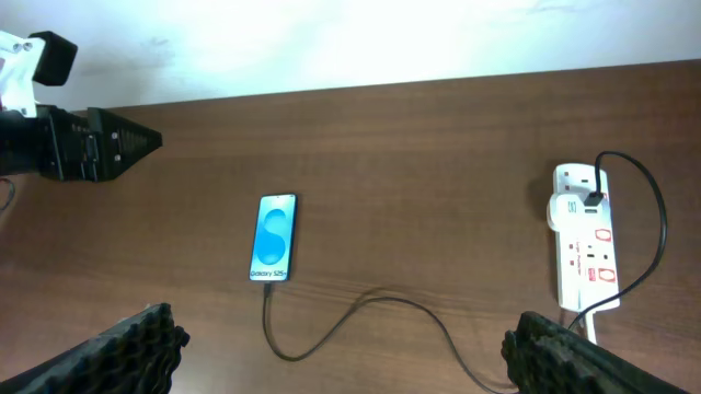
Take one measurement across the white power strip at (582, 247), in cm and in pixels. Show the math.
Actual size: about 20.2 cm
Endpoints: (574, 163), (588, 305)
Size in the image = sqrt((588 - 574)^2 + (305 - 163)^2) = 143 px
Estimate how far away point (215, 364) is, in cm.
58.1
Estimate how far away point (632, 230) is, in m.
0.488
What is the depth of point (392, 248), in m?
0.573
